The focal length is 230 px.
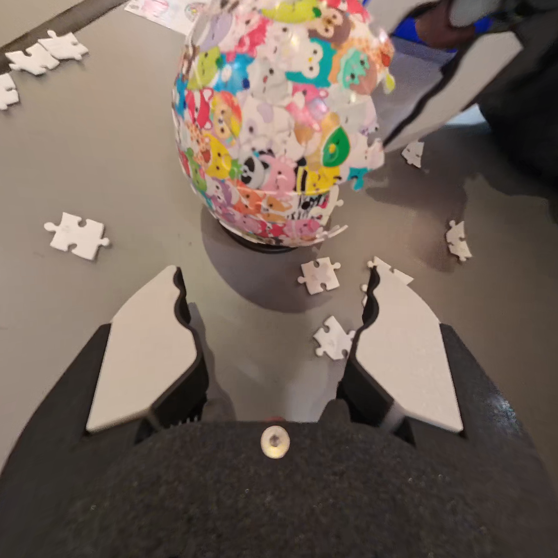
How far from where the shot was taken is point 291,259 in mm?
194

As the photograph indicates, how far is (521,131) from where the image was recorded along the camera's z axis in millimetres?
271

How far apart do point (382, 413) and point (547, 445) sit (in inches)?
9.84

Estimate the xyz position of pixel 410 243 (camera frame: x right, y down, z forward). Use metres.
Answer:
(0.127, -0.034, 0.227)

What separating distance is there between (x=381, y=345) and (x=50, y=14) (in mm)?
392

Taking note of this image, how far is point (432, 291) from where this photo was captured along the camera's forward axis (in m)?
0.21

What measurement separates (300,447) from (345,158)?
0.320 feet

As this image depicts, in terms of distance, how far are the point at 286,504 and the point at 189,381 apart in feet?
0.13

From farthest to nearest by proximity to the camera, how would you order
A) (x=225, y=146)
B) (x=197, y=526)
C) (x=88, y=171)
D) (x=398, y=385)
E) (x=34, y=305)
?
1. (x=88, y=171)
2. (x=34, y=305)
3. (x=225, y=146)
4. (x=398, y=385)
5. (x=197, y=526)

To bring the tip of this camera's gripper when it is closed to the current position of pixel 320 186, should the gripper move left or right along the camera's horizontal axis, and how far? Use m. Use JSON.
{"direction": "right", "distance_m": 0.019}

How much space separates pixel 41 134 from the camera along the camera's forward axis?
0.594 feet

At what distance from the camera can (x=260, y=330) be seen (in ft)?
0.56

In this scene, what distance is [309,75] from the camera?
81 millimetres

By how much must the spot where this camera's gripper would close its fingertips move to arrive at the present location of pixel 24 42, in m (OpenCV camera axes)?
(-0.219, -0.195, 0.060)

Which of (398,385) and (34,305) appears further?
(34,305)

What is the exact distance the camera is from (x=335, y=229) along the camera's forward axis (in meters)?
0.16

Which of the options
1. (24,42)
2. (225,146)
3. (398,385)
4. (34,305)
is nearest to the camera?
(398,385)

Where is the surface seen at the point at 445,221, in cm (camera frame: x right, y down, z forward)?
(17.5, -6.0, 24.6)

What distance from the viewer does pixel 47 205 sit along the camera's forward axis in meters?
0.17

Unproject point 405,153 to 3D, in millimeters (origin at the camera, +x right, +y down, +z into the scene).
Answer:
(143, -142, 264)

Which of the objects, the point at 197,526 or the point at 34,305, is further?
the point at 34,305

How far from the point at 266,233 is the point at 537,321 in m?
0.29

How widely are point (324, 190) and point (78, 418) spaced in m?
0.11

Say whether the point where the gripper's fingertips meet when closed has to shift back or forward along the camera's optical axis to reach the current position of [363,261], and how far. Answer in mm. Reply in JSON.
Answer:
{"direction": "forward", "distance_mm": 66}

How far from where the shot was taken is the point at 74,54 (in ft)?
0.68

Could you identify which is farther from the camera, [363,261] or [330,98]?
[363,261]

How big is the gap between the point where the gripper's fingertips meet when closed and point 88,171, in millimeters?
167
